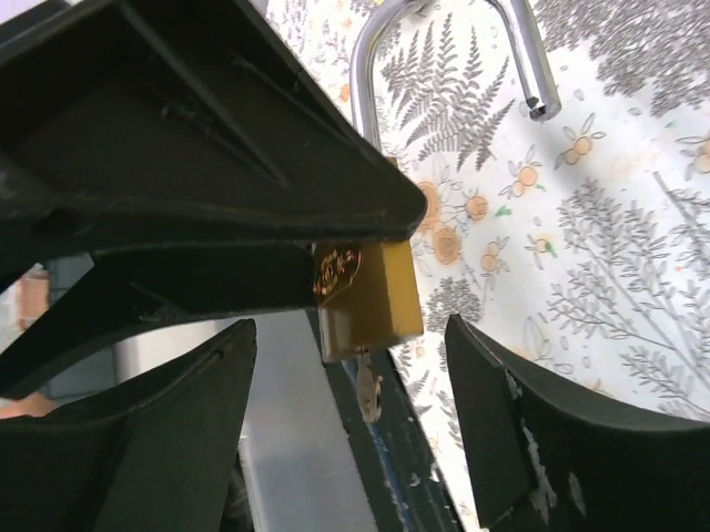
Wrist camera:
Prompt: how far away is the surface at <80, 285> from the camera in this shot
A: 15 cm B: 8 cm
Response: A

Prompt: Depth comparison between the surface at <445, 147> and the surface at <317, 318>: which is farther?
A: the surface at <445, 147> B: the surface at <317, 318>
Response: B

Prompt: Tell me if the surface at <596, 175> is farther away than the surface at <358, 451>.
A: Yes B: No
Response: B

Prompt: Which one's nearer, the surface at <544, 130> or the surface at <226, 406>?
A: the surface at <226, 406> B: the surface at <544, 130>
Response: A

